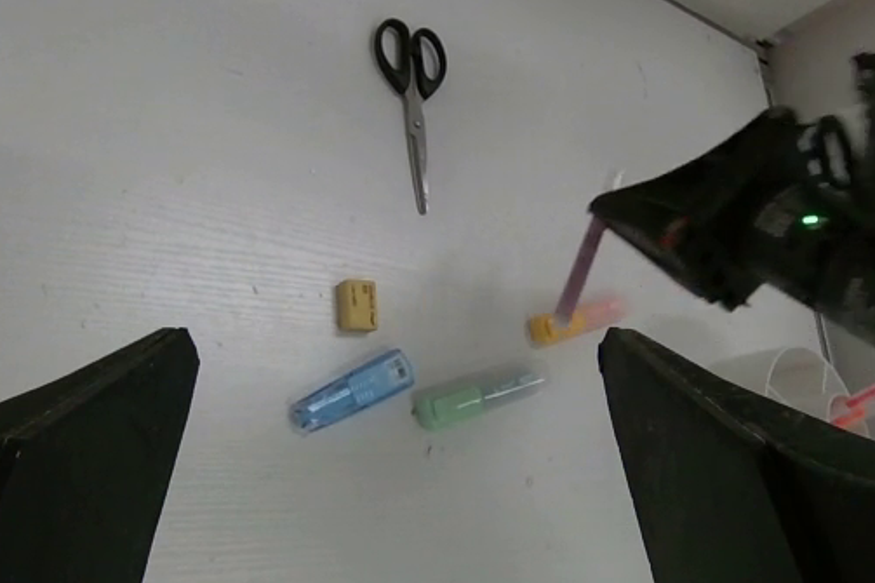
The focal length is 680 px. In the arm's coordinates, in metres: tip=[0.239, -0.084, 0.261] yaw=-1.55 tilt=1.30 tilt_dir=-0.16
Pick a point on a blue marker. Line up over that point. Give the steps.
Blue marker: pixel (381, 378)
Spot straight below the gripper: (143, 445)
Error right in the picture ≈ 0.135 m
Error up in the picture ≈ 0.048 m
Picture right, in the arm's axes = (cos(yaw), sin(yaw)) = (cos(-1.55), sin(-1.55)) = (0.021, -1.000)
Picture up, in the arm's axes = (-sin(yaw), cos(yaw)) = (1.000, 0.021)
Move = error right · picture right + error up · picture up = 0.135 · (0.021, -1.000) + 0.048 · (1.000, 0.021) = (0.051, -0.134) m
Target = tip + move = (0.239, -0.084) + (0.051, -0.134) = (0.290, -0.218) m
Distance to move = √(0.051² + (-0.134)²) = 0.143 m
Lined up before moving (within 0.02 m)? 0.143 ≥ 0.02, so no
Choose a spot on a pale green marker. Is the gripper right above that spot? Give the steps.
Pale green marker: pixel (447, 404)
Spot straight below the gripper: (143, 445)
Error right in the picture ≈ 0.186 m
Error up in the picture ≈ 0.036 m
Picture right, in the arm's axes = (cos(yaw), sin(yaw)) = (cos(-1.55), sin(-1.55)) = (0.021, -1.000)
Picture up, in the arm's axes = (-sin(yaw), cos(yaw)) = (1.000, 0.021)
Move = error right · picture right + error up · picture up = 0.186 · (0.021, -1.000) + 0.036 · (1.000, 0.021) = (0.040, -0.185) m
Target = tip + move = (0.239, -0.084) + (0.040, -0.185) = (0.279, -0.269) m
Distance to move = √(0.040² + (-0.185)²) = 0.189 m
Lined up (within 0.02 m)? 0.189 ≥ 0.02, so no
